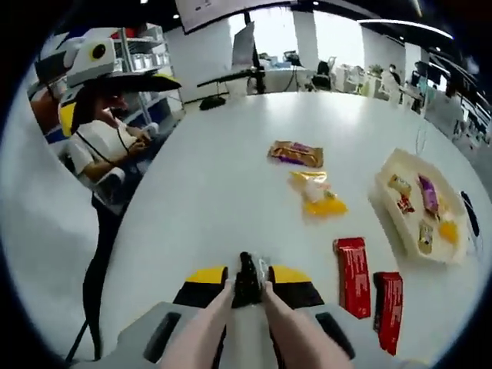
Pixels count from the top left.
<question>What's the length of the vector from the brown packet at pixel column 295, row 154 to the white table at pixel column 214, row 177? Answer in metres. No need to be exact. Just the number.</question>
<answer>0.12</answer>
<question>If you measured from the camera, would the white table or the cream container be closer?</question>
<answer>cream container</answer>
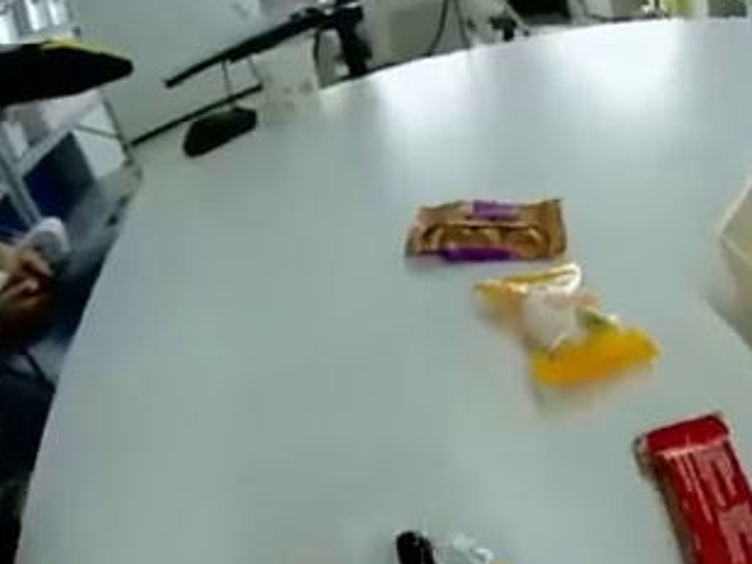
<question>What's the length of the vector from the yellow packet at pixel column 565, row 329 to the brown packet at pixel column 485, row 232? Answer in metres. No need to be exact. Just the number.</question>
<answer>0.08</answer>
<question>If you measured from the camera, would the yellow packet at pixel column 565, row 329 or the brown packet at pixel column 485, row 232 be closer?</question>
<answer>yellow packet</answer>
